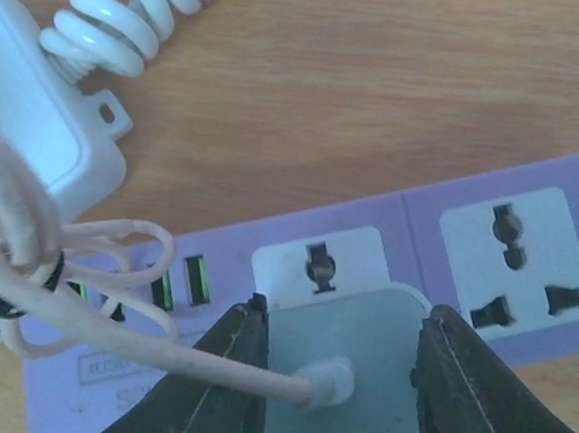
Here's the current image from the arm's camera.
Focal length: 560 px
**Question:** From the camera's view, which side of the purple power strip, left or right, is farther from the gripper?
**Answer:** left

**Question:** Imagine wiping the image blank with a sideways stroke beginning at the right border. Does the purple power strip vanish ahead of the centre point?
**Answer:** no

